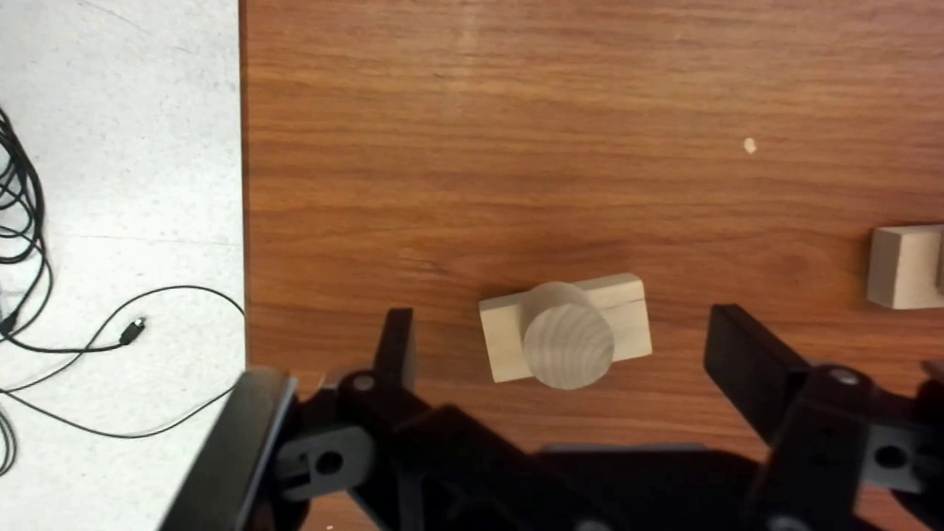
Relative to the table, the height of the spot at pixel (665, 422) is 0 mm.
